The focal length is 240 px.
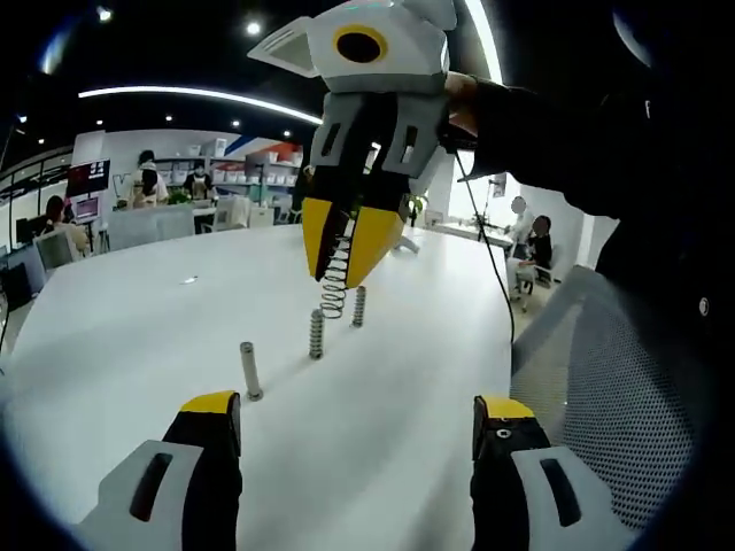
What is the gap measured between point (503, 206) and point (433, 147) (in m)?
4.78

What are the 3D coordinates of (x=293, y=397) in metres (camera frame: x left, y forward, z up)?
(0.066, 0.206, -0.106)

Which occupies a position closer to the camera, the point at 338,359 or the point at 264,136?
the point at 338,359

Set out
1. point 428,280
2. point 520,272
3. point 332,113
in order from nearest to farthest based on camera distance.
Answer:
point 332,113
point 428,280
point 520,272

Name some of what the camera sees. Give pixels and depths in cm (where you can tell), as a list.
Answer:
- bare pin (248, 370): 18.3 cm
- spring (335, 287)

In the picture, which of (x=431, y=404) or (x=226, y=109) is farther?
(x=226, y=109)

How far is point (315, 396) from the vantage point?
0.21 m

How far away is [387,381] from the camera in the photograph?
0.24 metres

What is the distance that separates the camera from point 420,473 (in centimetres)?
14.0

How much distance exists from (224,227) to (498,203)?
455.0 cm

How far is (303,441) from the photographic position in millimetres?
160

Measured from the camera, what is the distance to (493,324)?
0.40m

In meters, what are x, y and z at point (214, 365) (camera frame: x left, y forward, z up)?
(0.165, 0.222, -0.089)

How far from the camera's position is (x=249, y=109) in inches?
143.68

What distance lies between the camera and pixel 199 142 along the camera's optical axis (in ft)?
11.55

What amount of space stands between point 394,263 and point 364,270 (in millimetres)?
615

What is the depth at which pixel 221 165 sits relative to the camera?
396.4 centimetres

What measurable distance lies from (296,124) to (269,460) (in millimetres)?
5729
